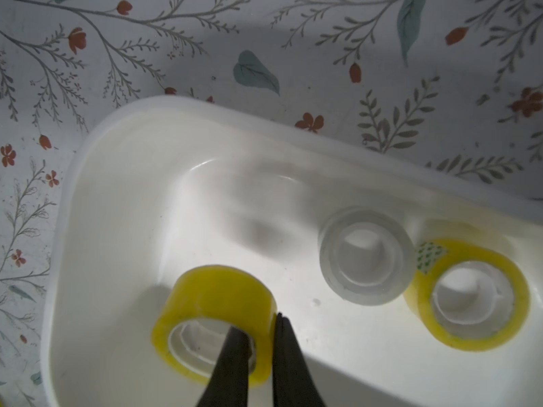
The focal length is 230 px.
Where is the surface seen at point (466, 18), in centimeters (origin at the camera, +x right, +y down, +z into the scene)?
(9.8, -8.6, 11.6)

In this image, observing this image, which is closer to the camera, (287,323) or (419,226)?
(287,323)

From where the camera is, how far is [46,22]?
154 millimetres

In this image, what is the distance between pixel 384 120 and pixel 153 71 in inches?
5.74

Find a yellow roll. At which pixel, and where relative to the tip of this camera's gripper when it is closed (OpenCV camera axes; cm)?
(216, 299), offset (-1.8, -1.6, -1.2)

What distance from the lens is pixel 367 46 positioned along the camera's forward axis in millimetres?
124

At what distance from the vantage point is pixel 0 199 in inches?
7.13

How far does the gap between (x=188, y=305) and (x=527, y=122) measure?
178mm

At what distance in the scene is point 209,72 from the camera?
140 millimetres

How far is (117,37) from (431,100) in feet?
0.645

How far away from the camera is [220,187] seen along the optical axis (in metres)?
0.144

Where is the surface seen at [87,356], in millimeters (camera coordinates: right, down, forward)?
(-99, 77, 121)

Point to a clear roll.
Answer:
[331,261]

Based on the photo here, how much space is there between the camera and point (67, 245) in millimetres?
96

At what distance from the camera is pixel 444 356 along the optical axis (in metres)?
0.136

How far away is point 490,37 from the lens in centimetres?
11.5

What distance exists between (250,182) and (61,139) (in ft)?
0.487

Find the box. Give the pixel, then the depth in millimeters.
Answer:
[117, 148], 91 millimeters

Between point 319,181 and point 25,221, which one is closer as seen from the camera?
point 319,181

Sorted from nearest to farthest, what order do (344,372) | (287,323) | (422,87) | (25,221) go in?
(287,323) → (422,87) → (344,372) → (25,221)
